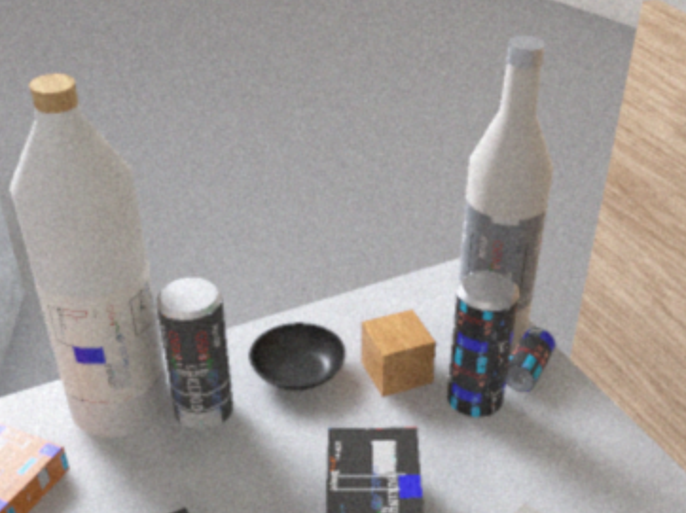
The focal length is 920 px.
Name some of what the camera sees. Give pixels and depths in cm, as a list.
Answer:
- bottle (90, 265): 70.5 cm

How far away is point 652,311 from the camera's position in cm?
107.1

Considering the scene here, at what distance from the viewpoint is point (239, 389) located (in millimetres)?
858

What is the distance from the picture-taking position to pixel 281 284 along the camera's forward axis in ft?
7.693

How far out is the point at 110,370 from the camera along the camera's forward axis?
2.514 ft

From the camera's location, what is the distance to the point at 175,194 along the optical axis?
2.699 meters

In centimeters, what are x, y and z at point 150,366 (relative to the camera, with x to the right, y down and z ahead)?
(-16.3, 9.5, 79.2)

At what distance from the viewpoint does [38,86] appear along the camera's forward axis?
0.662 meters

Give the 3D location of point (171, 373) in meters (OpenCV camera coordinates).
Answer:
(-0.144, 0.100, 0.784)

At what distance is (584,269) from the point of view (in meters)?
2.397

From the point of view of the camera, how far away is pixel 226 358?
78.9 centimetres
